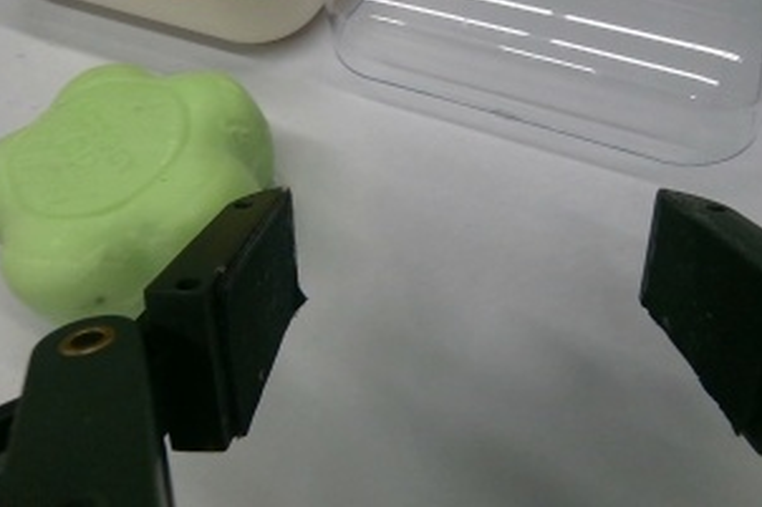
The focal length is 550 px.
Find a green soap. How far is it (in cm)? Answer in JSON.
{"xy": [99, 187], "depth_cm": 10.9}
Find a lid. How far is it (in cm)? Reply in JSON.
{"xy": [591, 29], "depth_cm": 17.6}
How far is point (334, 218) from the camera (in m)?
0.143
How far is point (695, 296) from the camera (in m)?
0.082
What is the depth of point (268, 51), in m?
0.181
